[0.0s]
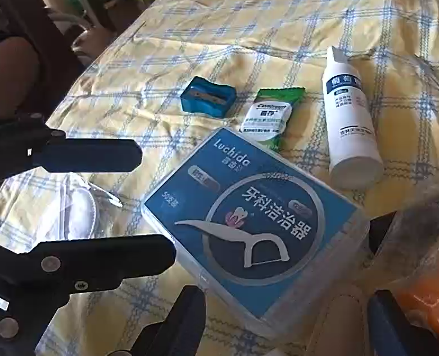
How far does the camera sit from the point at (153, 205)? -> 6.0 inches
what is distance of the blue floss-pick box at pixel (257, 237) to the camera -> 4.8 inches
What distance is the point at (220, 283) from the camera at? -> 4.6 inches
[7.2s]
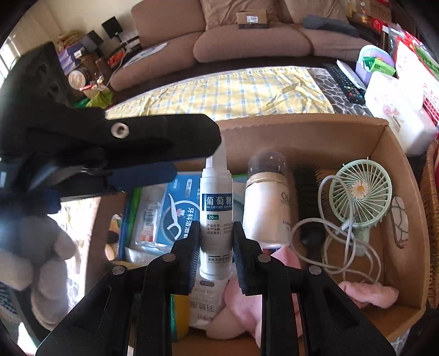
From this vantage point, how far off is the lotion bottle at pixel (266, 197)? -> 5.9 inches
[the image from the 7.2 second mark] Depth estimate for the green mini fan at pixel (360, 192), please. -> 5.3 inches
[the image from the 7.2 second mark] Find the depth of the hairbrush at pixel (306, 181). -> 7.6 inches
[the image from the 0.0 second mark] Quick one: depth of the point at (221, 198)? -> 5.4 inches
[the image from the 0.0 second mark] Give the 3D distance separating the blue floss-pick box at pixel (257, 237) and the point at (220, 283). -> 0.8 inches
